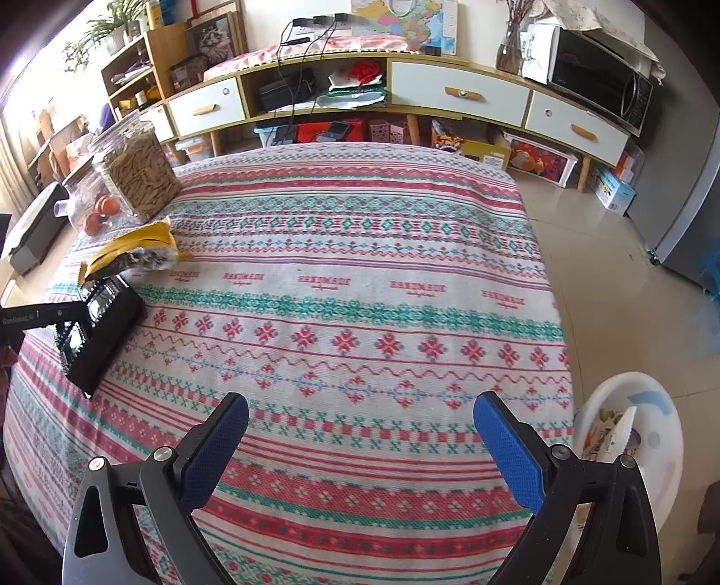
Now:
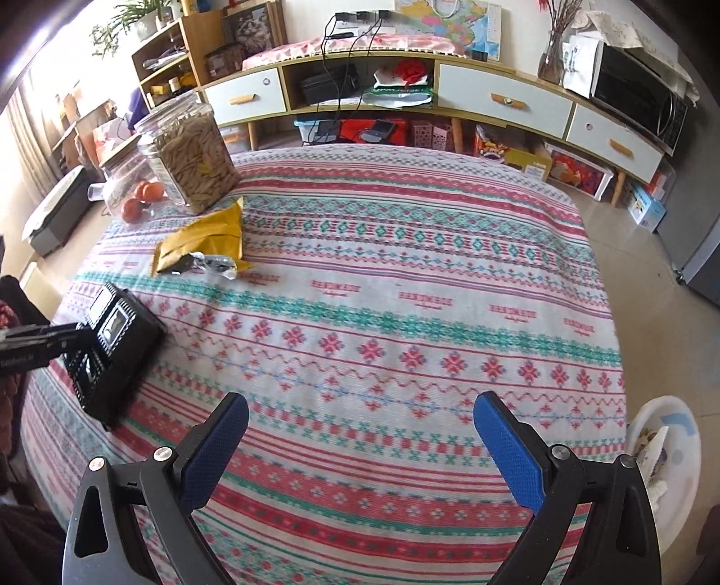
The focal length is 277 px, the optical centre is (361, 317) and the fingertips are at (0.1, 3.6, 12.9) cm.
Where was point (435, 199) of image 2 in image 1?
[351, 187]
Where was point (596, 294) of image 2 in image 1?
[530, 266]
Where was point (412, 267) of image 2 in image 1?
[315, 252]
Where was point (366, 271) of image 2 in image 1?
[272, 260]
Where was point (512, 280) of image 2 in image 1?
[421, 255]
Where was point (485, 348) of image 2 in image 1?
[381, 324]
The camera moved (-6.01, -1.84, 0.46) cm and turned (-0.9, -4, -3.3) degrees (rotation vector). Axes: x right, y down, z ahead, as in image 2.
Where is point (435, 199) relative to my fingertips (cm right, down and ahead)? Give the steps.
In image 1: (351, 187)
Lens distortion: too large to triangulate
Depth ≈ 26.0 cm
Right of the camera ≈ 7.6 cm
Down from the camera ≈ -12.1 cm
Offset = (right, down, depth) - fingertips = (7.6, -12.1, 26.0) - (0.1, 3.6, 12.9) = (7.5, -15.7, 13.1) cm
Would closing now pinch that exact spot? no
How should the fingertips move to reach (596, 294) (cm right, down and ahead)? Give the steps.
In image 1: (530, 266)
Lens distortion: too large to triangulate
Depth ≈ 19.8 cm
Right of the camera ≈ 22.9 cm
Down from the camera ≈ -2.2 cm
Offset = (right, down, depth) - fingertips = (22.9, -2.2, 19.8) - (0.1, 3.6, 12.9) = (22.8, -5.8, 6.9) cm
Would closing now pinch that exact spot? no
